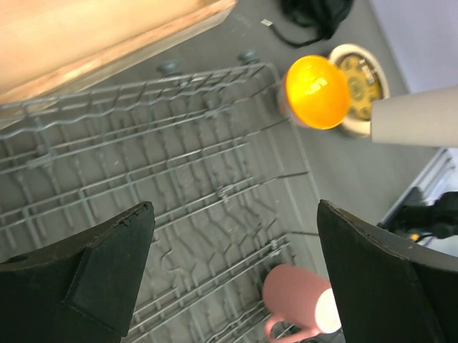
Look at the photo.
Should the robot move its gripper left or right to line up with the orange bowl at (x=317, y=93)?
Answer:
Right.
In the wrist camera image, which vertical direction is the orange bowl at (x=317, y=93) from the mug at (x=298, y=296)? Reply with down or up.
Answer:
Up.
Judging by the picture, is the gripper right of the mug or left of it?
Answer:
Left.
